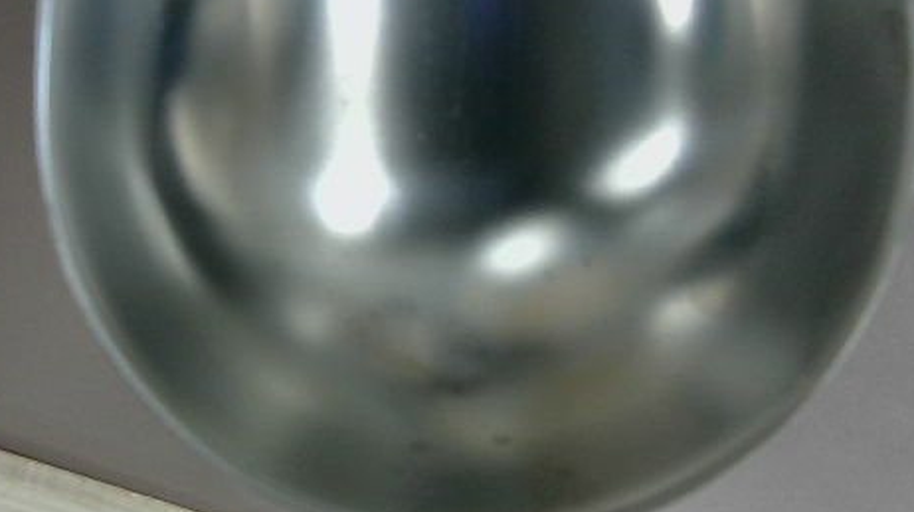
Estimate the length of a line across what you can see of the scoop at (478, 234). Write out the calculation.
Physical size: about 16.7 cm
Edges: (56, 234), (889, 234)
Apparent size = 889 - 56 = 833 px
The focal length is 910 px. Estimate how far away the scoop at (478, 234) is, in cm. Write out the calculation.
Distance = focal length * physical size / apparent size = 910 * 16.7 / 833 = 18.2 cm
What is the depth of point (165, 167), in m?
0.174
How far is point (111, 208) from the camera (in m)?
0.168
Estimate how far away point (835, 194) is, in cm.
19.4
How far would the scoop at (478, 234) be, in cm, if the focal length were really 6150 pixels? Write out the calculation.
Distance = focal length * physical size / apparent size = 6150 * 16.7 / 833 = 123.3 cm
